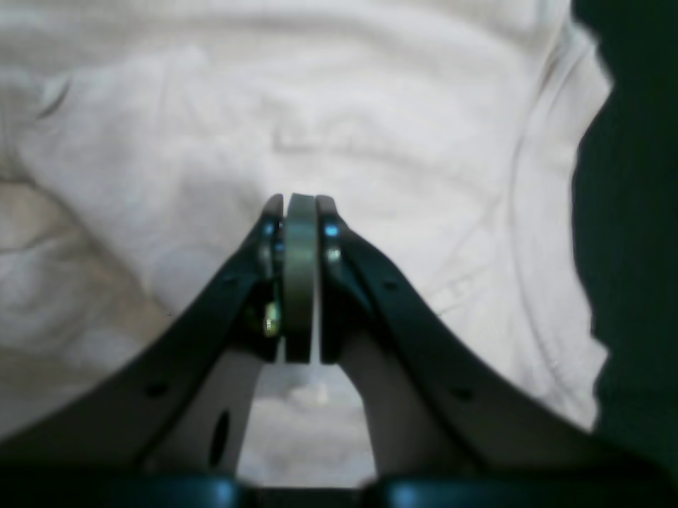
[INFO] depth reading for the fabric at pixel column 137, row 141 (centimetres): 15.2
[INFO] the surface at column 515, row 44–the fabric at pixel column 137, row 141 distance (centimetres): 18.3
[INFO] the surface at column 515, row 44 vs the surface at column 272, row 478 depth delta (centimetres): 2.7
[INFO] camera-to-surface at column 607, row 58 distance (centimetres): 20.7
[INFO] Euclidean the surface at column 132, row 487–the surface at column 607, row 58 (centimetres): 26.1
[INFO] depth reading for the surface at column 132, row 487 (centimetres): 3.6
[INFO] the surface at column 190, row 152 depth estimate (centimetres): 15.8
